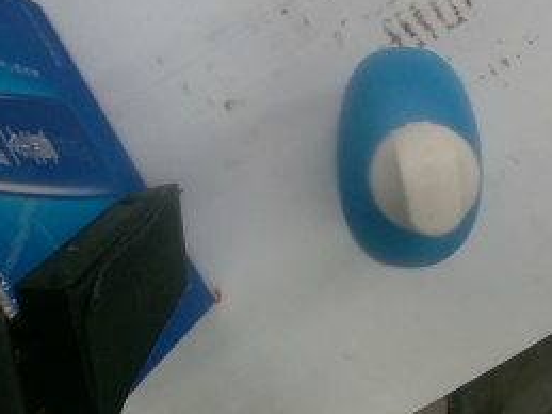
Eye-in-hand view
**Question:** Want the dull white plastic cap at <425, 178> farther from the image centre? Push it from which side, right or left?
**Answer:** left

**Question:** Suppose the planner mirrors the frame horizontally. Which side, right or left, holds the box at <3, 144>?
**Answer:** right

